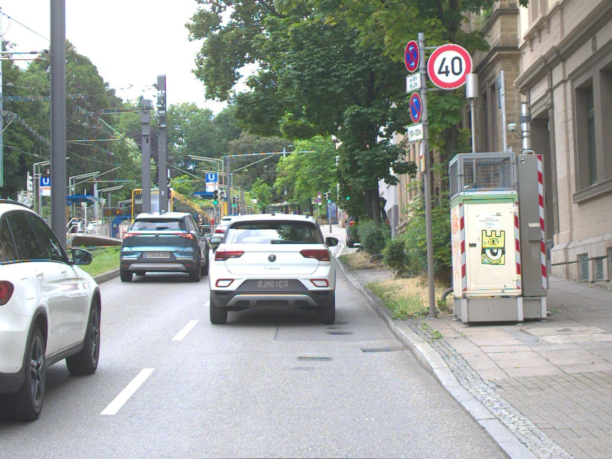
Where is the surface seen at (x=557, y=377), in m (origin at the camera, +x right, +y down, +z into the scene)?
(2.28, 1.33, 11.93)

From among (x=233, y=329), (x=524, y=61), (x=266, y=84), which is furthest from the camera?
(x=266, y=84)

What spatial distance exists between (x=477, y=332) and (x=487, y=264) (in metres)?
0.86

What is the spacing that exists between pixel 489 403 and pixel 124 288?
63.0 ft

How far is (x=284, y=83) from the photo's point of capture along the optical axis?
127 feet

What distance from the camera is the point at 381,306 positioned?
72.7ft

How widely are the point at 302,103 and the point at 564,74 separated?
33.9 ft

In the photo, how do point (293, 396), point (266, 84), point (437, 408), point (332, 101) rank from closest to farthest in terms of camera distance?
1. point (437, 408)
2. point (293, 396)
3. point (332, 101)
4. point (266, 84)

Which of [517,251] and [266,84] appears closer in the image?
[517,251]

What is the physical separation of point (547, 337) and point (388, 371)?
248 cm

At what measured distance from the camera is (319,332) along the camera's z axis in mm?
18091

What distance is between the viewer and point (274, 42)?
1368 inches

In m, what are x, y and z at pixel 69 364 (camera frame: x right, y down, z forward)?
(-1.97, 1.12, 10.91)

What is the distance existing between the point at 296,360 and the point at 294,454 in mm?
5862

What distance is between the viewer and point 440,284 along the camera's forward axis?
69.2 ft

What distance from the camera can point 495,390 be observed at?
1155 centimetres

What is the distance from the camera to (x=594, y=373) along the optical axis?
12.0 metres

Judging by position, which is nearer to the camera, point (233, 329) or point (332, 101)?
point (233, 329)

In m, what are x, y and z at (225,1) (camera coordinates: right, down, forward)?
(-2.37, -6.66, 38.50)

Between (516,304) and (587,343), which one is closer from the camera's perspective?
(587,343)

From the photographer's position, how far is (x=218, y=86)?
4225 cm

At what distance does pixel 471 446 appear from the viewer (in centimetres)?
890

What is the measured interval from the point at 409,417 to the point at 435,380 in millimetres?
2354
